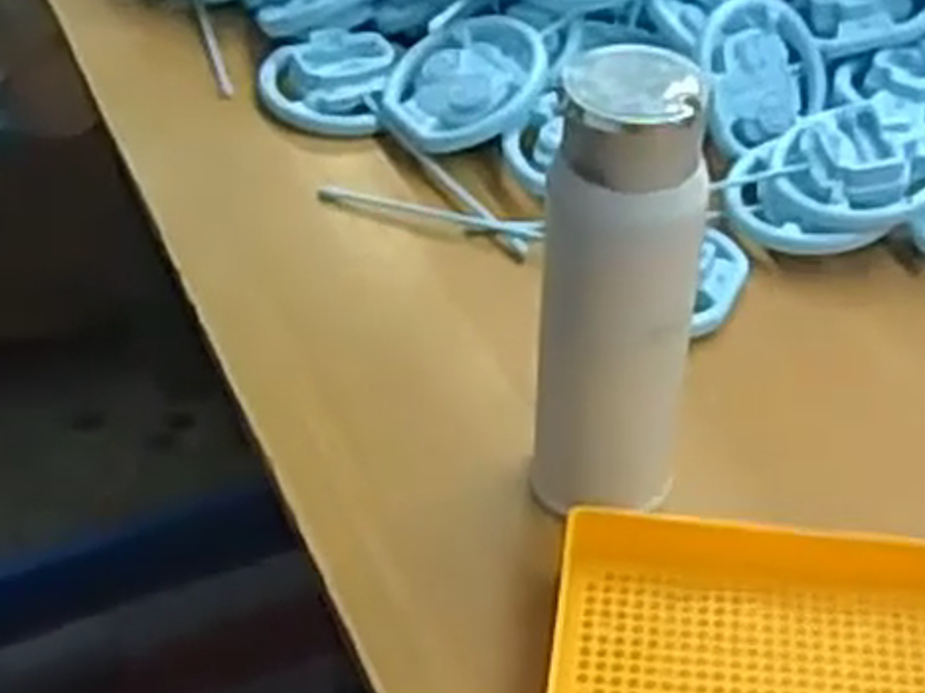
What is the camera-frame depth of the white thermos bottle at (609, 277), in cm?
61.3
